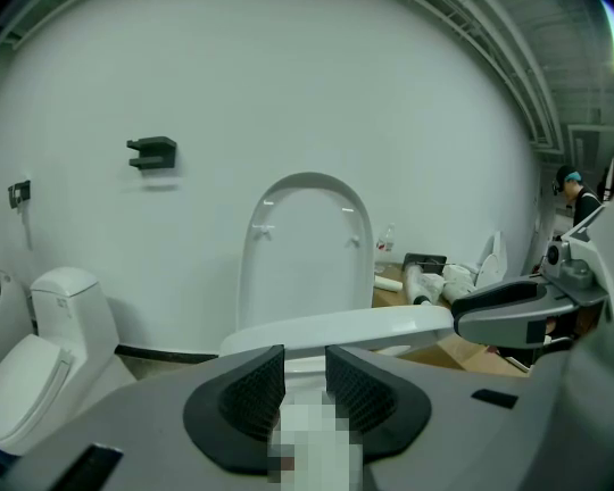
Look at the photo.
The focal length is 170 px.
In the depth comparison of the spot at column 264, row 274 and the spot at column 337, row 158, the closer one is the spot at column 264, row 274.
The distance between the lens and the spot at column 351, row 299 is 19.7 inches.
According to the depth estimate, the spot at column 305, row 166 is 25.4 inches from the camera.
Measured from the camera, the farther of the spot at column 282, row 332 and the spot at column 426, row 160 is the spot at column 426, row 160.
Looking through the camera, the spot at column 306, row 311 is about 19.0 inches away.
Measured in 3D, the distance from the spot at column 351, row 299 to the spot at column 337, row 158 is 21.4 inches.
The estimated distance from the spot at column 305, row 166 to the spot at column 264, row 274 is 17.6 inches.
